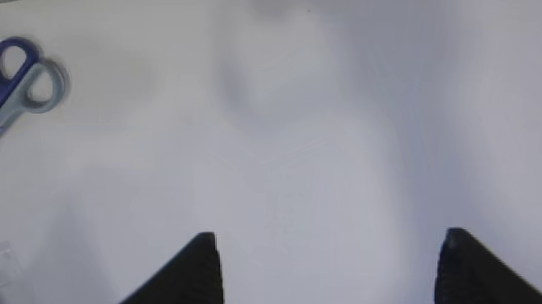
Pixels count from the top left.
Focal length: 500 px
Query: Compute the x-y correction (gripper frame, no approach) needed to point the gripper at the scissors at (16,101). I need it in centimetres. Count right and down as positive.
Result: (-19.6, 4.1)
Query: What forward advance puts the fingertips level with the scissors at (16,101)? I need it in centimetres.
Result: 21.5
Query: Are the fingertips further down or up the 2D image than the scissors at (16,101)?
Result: down
